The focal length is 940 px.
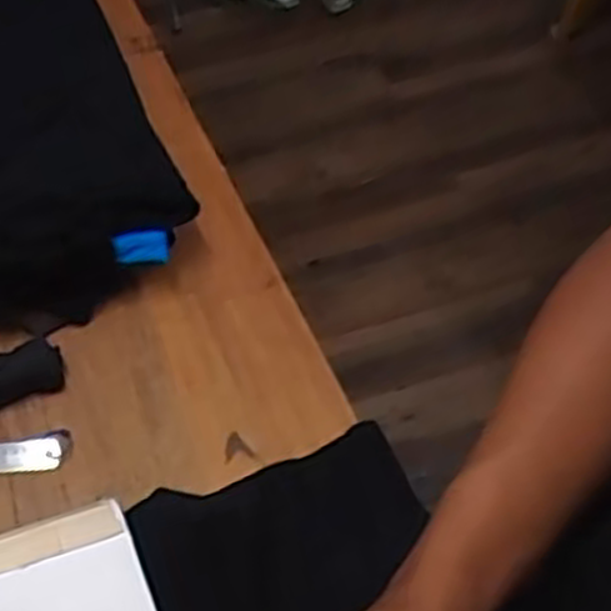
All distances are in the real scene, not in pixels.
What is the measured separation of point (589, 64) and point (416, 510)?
1878 mm

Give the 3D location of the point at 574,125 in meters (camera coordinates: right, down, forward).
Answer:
(0.602, -0.407, 2.269)

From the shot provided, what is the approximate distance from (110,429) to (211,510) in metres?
0.134

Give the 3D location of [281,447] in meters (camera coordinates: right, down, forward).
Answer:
(-0.022, 0.129, 0.849)

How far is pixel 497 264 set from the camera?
6.578 feet

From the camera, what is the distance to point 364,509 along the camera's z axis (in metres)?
0.767

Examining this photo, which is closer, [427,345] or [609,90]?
[427,345]

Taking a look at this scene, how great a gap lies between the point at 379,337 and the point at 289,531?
3.678ft

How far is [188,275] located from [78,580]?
412mm

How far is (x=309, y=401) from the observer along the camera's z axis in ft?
2.830

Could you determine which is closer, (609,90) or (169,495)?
(169,495)

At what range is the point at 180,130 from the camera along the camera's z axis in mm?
1071

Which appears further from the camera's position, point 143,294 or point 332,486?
point 143,294

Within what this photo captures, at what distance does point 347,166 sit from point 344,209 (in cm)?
12.2

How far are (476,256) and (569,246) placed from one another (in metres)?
0.186

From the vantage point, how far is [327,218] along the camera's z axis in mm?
2063

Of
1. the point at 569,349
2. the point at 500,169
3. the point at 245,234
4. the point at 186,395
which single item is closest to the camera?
the point at 569,349

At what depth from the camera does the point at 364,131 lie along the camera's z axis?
2.234m

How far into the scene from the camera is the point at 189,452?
0.812 meters

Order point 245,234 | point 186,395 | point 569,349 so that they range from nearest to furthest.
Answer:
1. point 569,349
2. point 186,395
3. point 245,234

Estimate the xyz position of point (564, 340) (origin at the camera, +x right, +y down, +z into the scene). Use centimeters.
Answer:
(12.0, 1.7, 46.3)

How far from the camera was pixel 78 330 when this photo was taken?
85.9 cm

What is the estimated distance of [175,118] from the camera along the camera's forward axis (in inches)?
42.46
